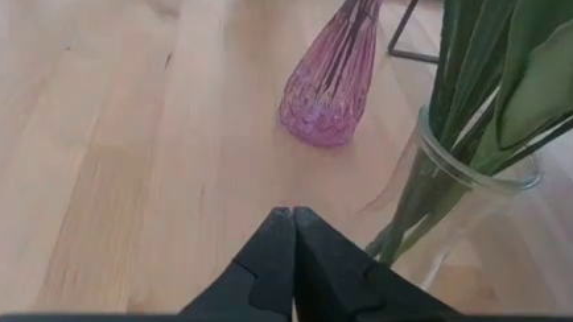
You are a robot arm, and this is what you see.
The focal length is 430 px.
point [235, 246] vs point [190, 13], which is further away point [190, 13]
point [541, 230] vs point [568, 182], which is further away point [568, 182]
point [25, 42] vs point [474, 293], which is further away point [25, 42]
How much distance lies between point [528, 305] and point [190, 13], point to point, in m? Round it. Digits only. 0.40
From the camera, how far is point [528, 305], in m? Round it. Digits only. 0.30
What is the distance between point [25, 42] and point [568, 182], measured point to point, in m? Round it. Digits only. 0.50
